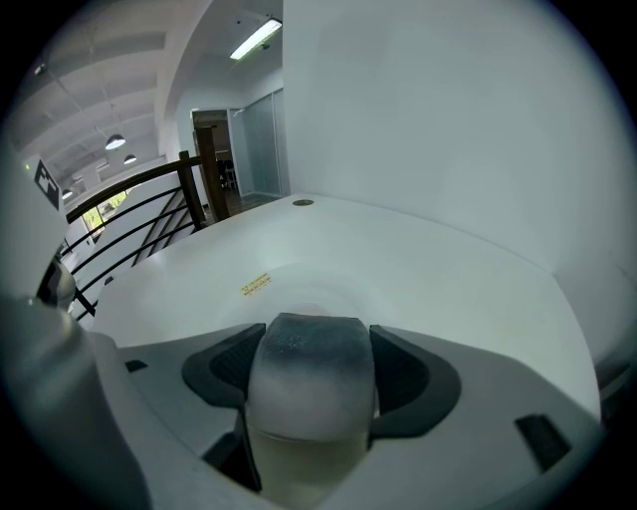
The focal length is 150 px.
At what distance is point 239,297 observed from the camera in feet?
0.525

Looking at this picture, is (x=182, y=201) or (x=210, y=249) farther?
(x=182, y=201)

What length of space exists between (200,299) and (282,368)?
0.512 ft

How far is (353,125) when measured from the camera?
0.330 m

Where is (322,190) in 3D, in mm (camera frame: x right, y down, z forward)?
(18, -213, 500)

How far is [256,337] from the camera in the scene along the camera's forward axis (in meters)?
0.079

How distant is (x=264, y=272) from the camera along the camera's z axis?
196mm

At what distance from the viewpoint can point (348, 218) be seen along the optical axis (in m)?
0.332

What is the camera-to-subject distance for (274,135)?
3028 millimetres

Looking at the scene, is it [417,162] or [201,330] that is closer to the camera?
[201,330]

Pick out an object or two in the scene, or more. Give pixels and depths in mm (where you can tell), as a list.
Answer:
- black railing (188, 187)
- small yellow label (256, 284): 173 mm

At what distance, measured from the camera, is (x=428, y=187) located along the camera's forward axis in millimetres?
303

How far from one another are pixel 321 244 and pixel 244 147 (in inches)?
197.90

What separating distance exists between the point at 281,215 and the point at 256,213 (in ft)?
0.245

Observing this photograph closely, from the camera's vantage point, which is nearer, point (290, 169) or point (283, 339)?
point (283, 339)

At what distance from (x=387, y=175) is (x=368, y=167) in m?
0.057

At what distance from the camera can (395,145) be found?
301mm

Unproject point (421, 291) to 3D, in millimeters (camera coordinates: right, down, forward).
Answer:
(128, 49, 161)
